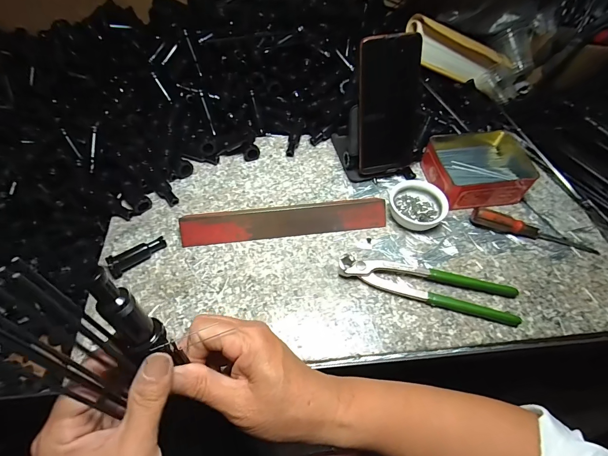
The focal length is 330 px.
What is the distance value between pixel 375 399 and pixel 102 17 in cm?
72.5

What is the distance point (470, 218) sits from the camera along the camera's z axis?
43.8cm

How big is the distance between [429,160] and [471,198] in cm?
7.9

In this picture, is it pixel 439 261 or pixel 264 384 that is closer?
pixel 264 384

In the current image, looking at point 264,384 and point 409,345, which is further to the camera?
point 409,345

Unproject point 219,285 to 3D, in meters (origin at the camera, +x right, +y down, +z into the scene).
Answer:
(-0.098, 0.067, 0.380)

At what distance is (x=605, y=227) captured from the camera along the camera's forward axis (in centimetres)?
45.4

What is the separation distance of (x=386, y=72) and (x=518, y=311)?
0.318 metres

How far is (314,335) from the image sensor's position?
348 mm

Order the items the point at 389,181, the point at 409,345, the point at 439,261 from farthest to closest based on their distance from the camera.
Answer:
the point at 389,181, the point at 439,261, the point at 409,345

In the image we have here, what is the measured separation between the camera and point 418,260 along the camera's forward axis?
1.326 ft

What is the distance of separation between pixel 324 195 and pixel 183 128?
0.772 ft

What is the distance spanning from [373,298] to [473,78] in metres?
0.462

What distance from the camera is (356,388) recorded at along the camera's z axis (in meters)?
0.243

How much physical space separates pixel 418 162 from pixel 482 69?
0.251m

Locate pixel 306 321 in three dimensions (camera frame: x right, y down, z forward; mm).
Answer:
(3, 101, 356)

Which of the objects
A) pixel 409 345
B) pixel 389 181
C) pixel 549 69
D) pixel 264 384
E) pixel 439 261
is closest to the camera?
pixel 264 384

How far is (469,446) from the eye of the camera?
0.243 metres

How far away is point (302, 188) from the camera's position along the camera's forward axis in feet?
1.546

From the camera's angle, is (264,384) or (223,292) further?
(223,292)

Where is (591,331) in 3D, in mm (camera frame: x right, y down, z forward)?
(312, 112, 355)

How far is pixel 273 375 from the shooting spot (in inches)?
8.44

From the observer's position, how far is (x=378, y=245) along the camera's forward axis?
1.362 ft
